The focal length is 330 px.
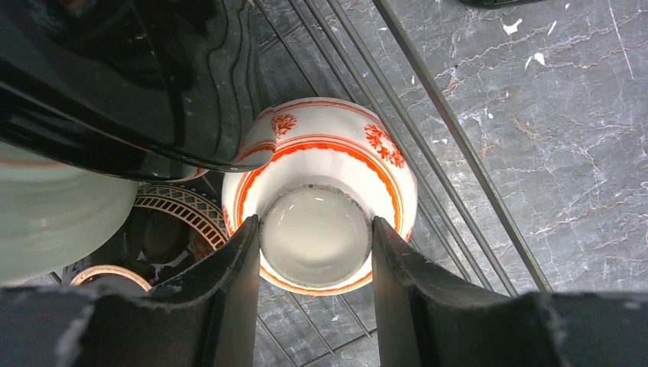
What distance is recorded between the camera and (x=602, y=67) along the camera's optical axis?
0.636 feet

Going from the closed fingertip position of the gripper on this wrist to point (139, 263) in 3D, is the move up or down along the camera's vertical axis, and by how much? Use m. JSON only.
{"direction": "down", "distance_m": 0.021}

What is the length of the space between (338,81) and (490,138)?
103 millimetres

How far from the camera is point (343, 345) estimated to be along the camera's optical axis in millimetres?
254

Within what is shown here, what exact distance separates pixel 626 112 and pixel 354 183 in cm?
18.2

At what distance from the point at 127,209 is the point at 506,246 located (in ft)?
0.769

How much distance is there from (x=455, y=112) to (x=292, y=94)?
105 millimetres

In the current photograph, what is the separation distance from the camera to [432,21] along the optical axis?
0.647 ft

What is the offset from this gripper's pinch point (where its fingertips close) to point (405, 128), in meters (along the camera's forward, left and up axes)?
(0.064, -0.051, 0.054)

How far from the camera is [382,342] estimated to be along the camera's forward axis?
113mm

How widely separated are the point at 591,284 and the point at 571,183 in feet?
0.242

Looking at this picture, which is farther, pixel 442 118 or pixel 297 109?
pixel 442 118

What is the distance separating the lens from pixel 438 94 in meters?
0.206

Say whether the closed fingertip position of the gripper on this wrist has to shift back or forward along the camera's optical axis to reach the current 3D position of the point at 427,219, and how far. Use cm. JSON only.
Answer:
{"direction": "forward", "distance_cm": 7.6}

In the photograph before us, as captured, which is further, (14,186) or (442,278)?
(14,186)

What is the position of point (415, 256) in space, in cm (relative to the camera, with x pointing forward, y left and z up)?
(9.8, -2.6, -2.1)

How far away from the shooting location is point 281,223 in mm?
131

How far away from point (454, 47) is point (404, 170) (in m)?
0.093

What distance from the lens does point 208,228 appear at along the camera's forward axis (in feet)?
0.621

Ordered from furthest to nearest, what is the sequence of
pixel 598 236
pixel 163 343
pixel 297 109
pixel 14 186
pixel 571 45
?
pixel 598 236 > pixel 571 45 > pixel 297 109 > pixel 14 186 > pixel 163 343

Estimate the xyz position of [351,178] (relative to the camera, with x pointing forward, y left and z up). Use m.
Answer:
(0.145, -0.010, 0.003)

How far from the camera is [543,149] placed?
208 millimetres

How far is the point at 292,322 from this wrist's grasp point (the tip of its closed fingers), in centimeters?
13.8

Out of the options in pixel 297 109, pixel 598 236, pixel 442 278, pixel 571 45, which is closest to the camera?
pixel 442 278

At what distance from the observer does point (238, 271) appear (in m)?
0.087

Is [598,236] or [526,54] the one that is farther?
[598,236]

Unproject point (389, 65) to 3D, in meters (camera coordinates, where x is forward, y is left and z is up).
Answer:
(0.205, -0.037, 0.074)
